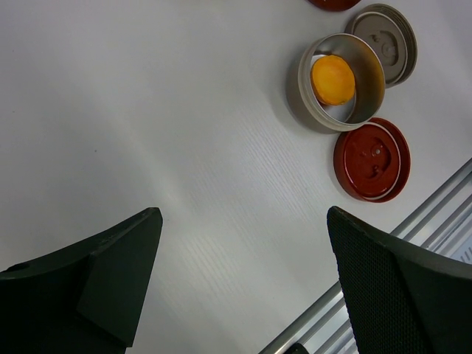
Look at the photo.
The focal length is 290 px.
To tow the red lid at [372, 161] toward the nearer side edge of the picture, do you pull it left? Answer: no
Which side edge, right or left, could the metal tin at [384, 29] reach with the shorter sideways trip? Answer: right
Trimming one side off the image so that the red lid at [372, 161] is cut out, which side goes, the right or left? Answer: right
